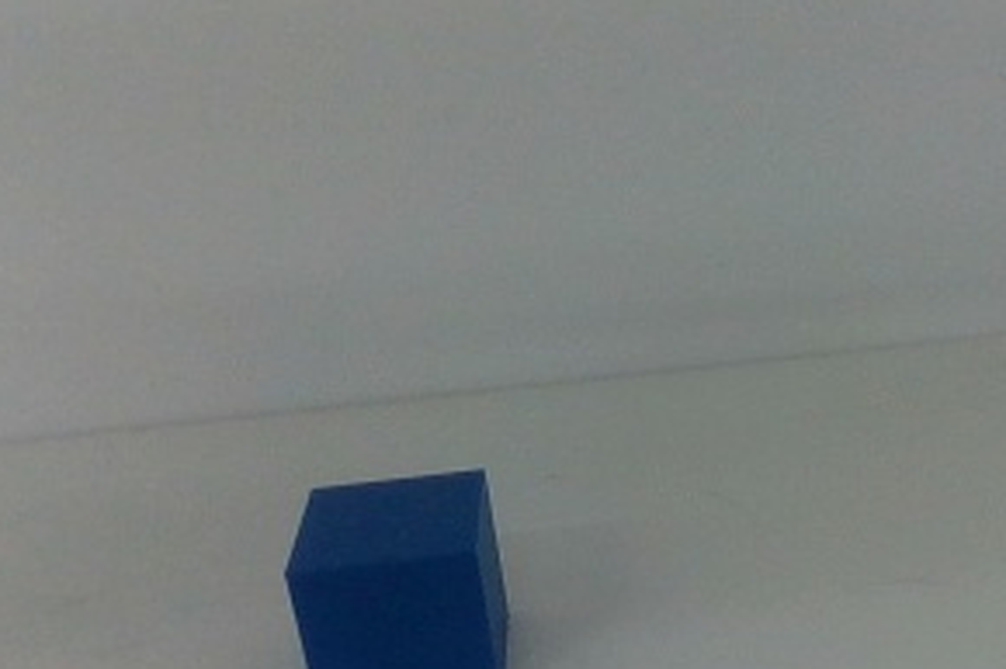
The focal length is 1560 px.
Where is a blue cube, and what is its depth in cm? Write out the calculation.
Pixel: (400, 597)
Edges: (297, 610), (500, 584)
Span in the image = sqrt((500 - 297)^2 + (610 - 584)^2) = 205 px
True span ≈ 5.5 cm
Distance from the camera = focal length * true span / span in the image = 1560 * 5.5 / 205 = 41.9 cm
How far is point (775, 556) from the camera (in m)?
0.521
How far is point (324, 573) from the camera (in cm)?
42.7
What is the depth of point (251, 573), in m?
0.536
